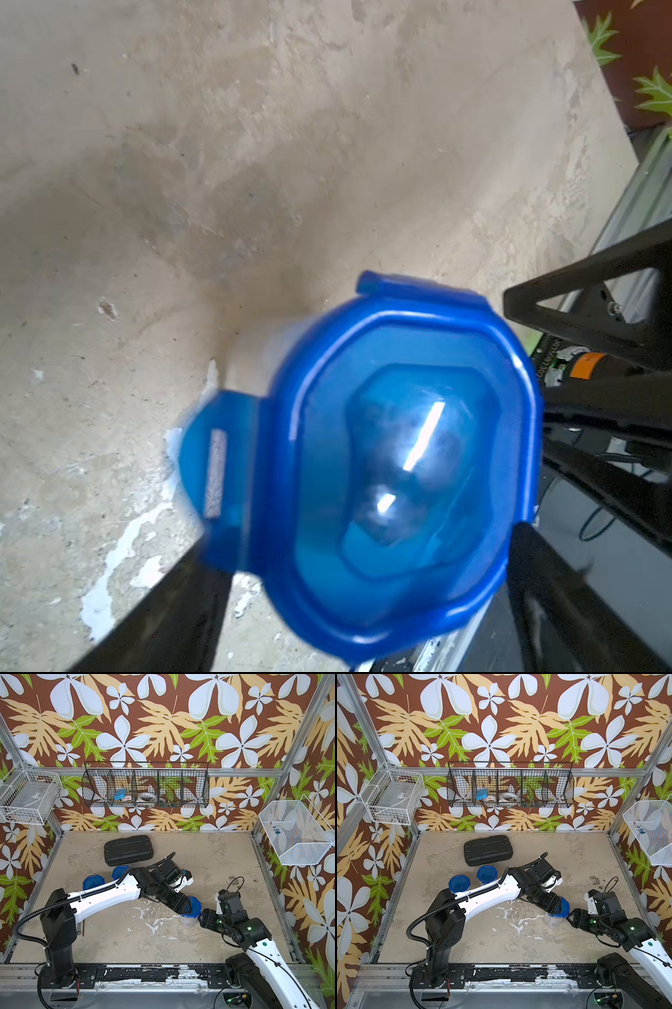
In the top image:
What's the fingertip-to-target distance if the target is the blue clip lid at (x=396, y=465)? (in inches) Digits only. 0.9
